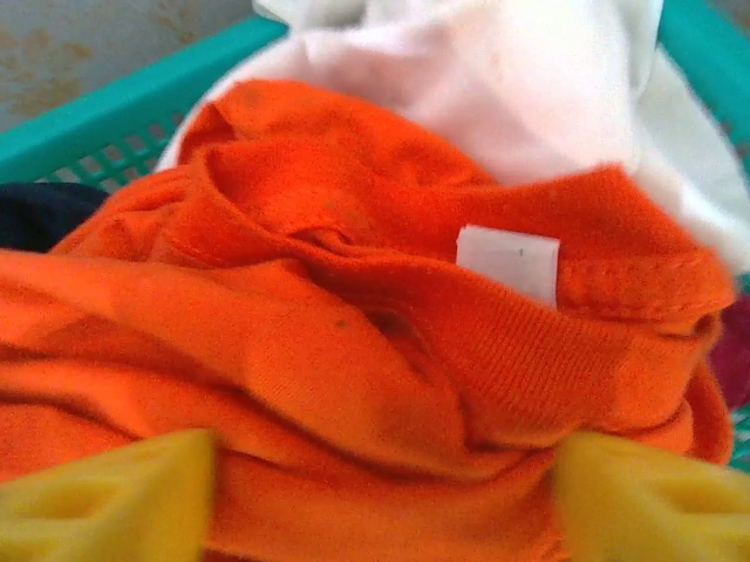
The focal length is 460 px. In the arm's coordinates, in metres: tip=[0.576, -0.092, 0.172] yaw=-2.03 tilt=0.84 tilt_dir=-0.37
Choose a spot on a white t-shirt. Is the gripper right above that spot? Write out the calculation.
White t-shirt: at (492, 82)
Going straight down, the gripper lands at: (381, 449)
Error right in the image ≈ 0.030 m
Error up in the image ≈ 0.092 m
Image right, in the arm's axes = (cos(yaw), sin(yaw)) = (cos(-2.03), sin(-2.03)) = (-0.443, -0.896)
Image up, in the arm's axes = (-sin(yaw), cos(yaw)) = (0.896, -0.443)
Move = error right · image right + error up · image up = 0.030 · (-0.443, -0.896) + 0.092 · (0.896, -0.443) = (0.069, -0.068) m
Goal = tip + move = (0.576, -0.092) + (0.069, -0.068) = (0.645, -0.160) m
Distance to move = √(0.069² + (-0.068)²) = 0.097 m
Lined up (within 0.02 m)? 0.097 ≥ 0.02, so no
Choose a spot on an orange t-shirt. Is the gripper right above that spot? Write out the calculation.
Orange t-shirt: at (353, 353)
Going straight down, the gripper lands at: (381, 449)
Error right in the image ≈ -0.004 m
Error up in the image ≈ 0.017 m
Image right, in the arm's axes = (cos(yaw), sin(yaw)) = (cos(-2.03), sin(-2.03)) = (-0.443, -0.896)
Image up, in the arm's axes = (-sin(yaw), cos(yaw)) = (0.896, -0.443)
Move = error right · image right + error up · image up = -0.004 · (-0.443, -0.896) + 0.017 · (0.896, -0.443) = (0.017, -0.004) m
Goal = tip + move = (0.576, -0.092) + (0.017, -0.004) = (0.593, -0.096) m
Distance to move = √(0.017² + (-0.004)²) = 0.017 m
Lined up (within 0.02 m)? 0.017 < 0.02, so yes
